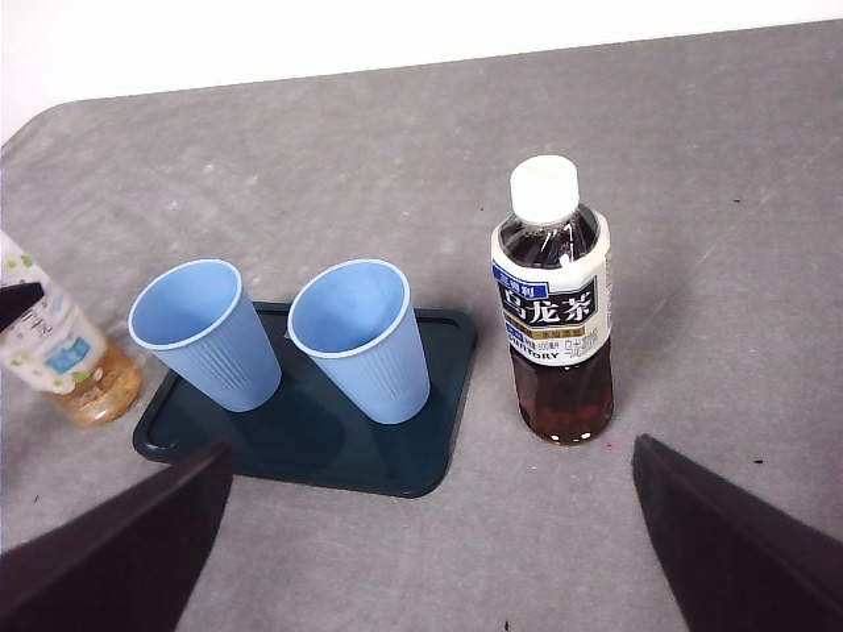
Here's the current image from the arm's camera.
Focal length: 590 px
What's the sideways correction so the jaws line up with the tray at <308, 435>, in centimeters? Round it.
9 cm left

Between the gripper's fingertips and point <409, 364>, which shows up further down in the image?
the gripper's fingertips

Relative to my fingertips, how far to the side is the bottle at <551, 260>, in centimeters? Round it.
6 cm right

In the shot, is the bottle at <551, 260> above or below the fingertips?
above

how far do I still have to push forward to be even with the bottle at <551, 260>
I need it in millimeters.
163 mm

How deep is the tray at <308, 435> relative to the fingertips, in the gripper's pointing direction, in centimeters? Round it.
28 cm

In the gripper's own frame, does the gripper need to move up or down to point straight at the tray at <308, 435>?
down

